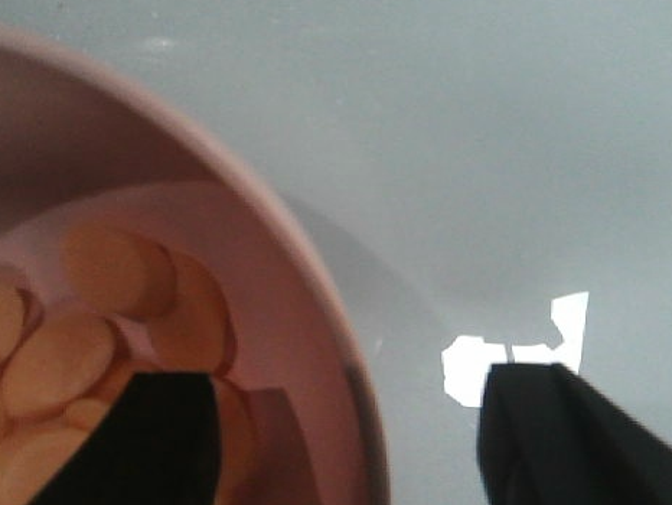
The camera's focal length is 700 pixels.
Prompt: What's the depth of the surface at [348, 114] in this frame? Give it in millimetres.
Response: 150 millimetres.

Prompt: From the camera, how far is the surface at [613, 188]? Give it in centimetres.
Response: 14.9 centimetres.

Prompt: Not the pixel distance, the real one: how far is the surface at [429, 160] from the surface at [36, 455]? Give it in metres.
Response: 0.103 metres.

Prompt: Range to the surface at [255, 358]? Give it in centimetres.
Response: 15.0 centimetres.

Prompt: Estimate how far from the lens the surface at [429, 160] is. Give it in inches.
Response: 5.9 inches.

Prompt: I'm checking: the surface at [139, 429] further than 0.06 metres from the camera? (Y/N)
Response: Y.

